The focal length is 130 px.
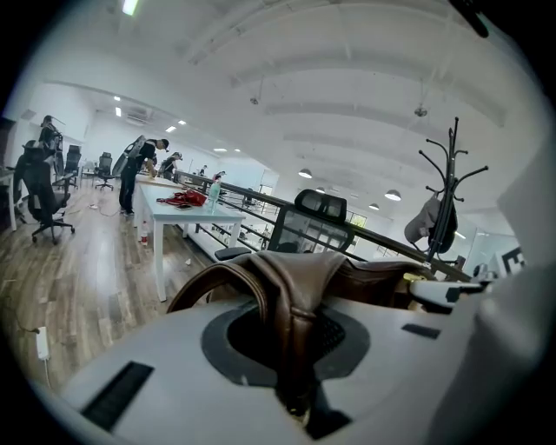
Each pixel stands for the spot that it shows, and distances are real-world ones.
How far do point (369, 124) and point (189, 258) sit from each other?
453.3cm

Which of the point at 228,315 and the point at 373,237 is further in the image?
the point at 373,237

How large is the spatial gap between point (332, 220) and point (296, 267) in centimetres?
75.4

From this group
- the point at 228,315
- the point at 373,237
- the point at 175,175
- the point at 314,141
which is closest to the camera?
the point at 228,315

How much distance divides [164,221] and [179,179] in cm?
276.0

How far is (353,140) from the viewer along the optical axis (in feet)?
10.349

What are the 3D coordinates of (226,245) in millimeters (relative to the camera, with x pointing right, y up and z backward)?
(-679, -291, -1577)

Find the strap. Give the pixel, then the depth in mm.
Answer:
(291, 299), 79 mm

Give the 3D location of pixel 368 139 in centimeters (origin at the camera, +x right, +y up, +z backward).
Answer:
(244.6, 229.6, -284.1)

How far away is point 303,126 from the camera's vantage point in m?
3.386

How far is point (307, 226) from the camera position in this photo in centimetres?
85.0

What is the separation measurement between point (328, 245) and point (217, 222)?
851mm

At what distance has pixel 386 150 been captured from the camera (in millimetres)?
2805

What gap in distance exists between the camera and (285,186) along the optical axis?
5.664 meters

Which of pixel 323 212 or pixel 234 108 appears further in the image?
pixel 234 108

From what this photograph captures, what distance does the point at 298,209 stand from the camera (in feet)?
2.962

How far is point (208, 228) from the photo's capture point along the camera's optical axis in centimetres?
195.8

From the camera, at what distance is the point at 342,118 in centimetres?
264.8
